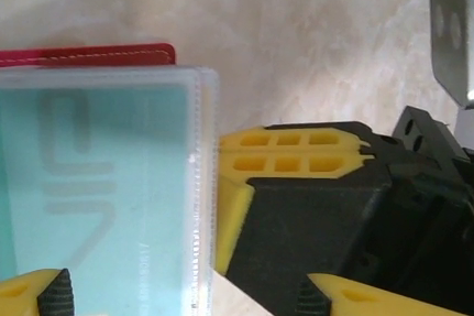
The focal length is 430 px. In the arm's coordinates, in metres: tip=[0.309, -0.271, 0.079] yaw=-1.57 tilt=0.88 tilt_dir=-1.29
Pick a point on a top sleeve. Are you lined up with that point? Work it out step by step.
Top sleeve: at (206, 120)
Spot straight below the gripper: (71, 233)
Offset right in the picture ≈ 0.029 m
Offset up in the picture ≈ 0.031 m
Picture right, in the arm's axes = (cos(yaw), sin(yaw)) = (cos(-1.57), sin(-1.57)) = (0.001, -1.000)
Picture up, in the arm's axes = (-sin(yaw), cos(yaw)) = (1.000, 0.001)
Move = offset right × picture right + offset up × picture up = 0.029 × (0.001, -1.000) + 0.031 × (1.000, 0.001) = (0.031, -0.029) m
New position = tip + move = (0.309, -0.271) + (0.031, -0.029) = (0.340, -0.300) m
Length of the move = √(0.031² + (-0.029)²) = 0.042 m
Lined up (within 0.02 m)? 0.042 ≥ 0.02, so no
